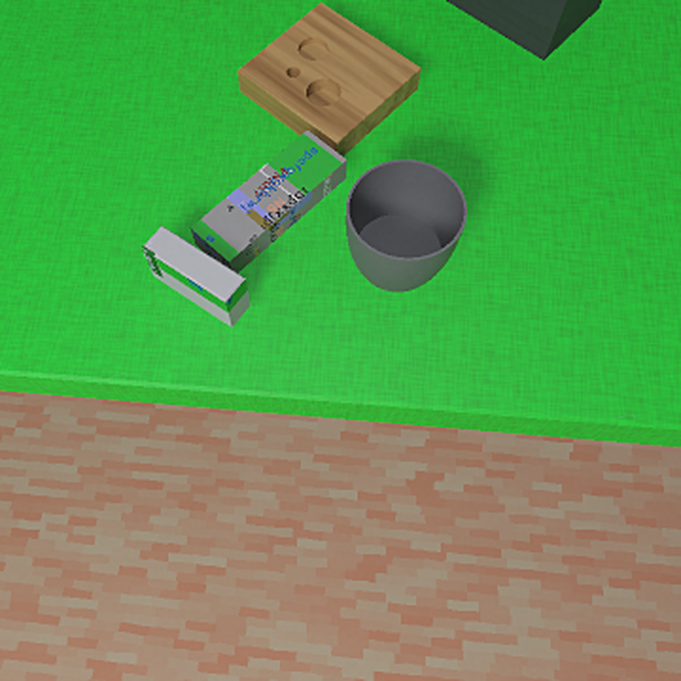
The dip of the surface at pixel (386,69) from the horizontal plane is 0°.
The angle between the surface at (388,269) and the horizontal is 87°.
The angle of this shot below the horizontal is 65°.
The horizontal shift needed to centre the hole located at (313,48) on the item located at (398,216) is 5.4 inches.
